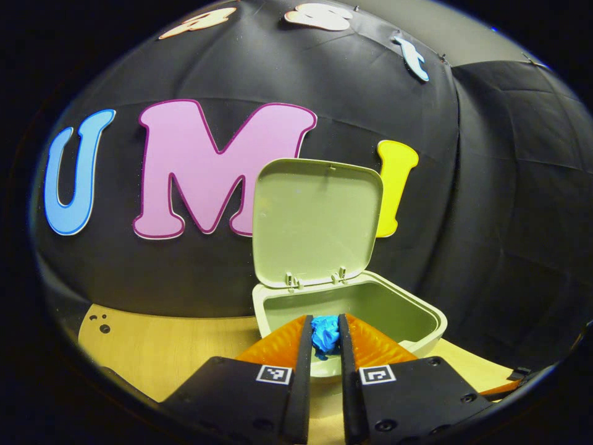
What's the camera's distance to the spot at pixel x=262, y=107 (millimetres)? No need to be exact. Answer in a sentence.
Its depth is about 328 mm.
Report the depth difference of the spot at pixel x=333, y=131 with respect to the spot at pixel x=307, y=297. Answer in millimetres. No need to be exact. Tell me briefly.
Around 123 mm deeper.
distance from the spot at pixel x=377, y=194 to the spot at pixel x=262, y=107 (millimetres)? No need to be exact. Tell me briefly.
approx 291 mm
